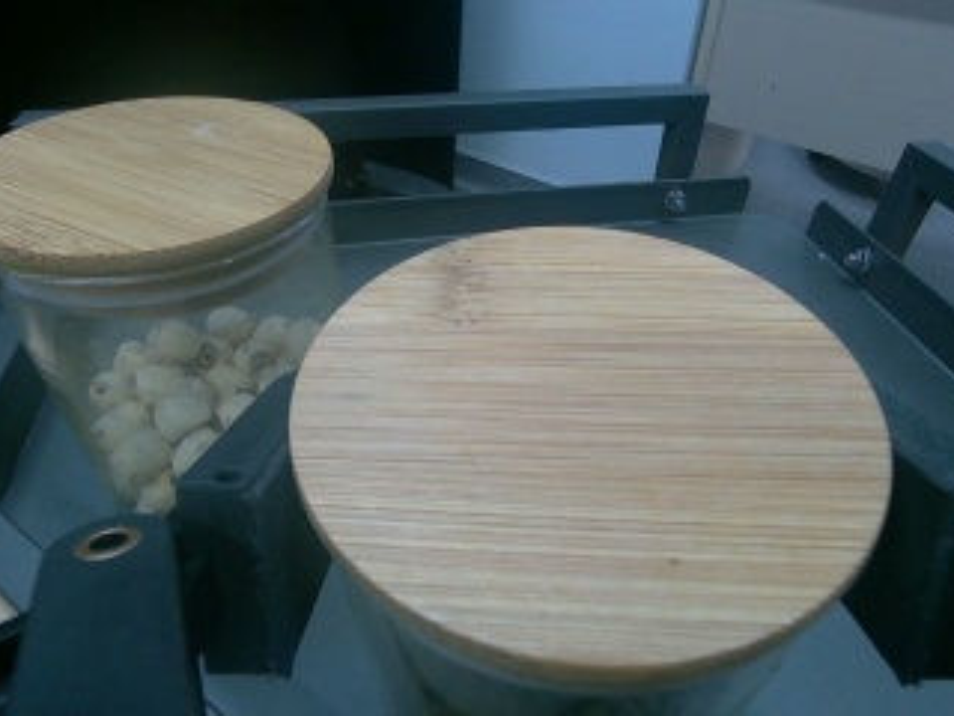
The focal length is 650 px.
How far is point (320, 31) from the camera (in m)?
1.455
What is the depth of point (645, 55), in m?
1.362
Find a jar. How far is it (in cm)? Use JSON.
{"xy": [135, 207], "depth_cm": 10.6}
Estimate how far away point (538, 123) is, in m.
0.244
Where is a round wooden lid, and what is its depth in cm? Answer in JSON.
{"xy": [591, 460], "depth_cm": 5.6}
